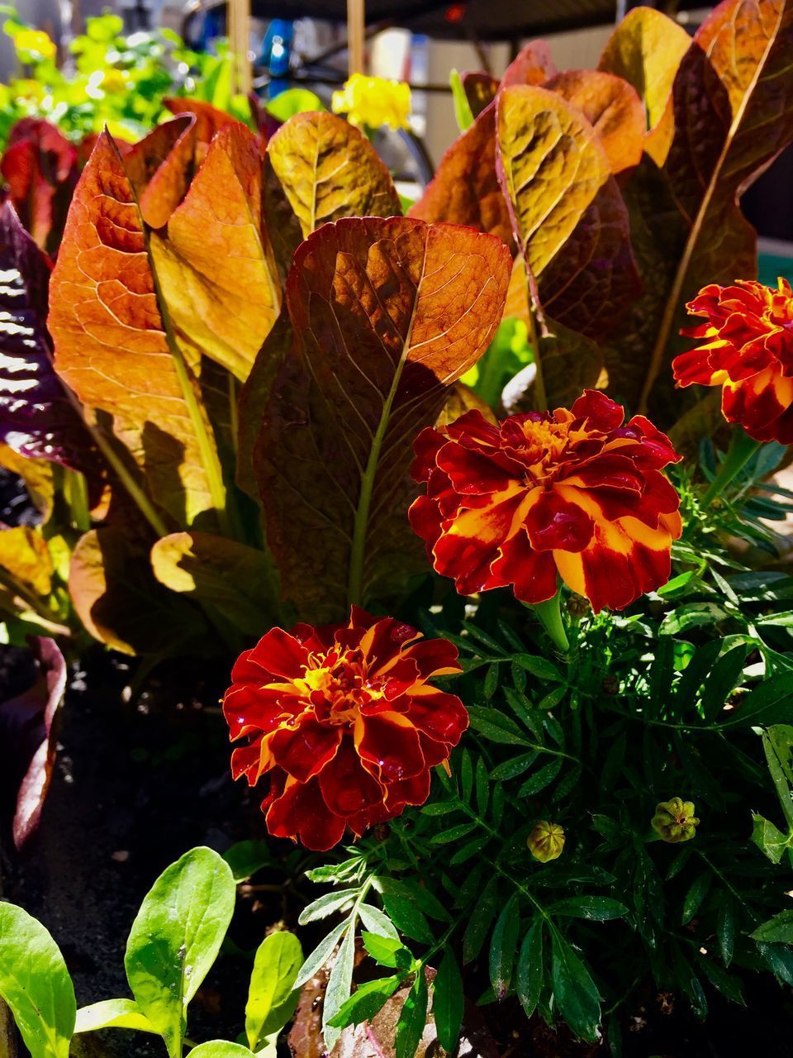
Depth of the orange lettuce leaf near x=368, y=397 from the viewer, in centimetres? About 33.9 centimetres
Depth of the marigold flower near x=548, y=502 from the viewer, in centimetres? About 27.2 centimetres
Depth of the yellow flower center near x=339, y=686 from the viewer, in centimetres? About 28.4 centimetres
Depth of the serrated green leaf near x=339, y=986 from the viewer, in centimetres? About 29.5 centimetres
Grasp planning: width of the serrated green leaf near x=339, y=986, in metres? About 0.005 metres
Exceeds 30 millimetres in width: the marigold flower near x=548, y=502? Yes
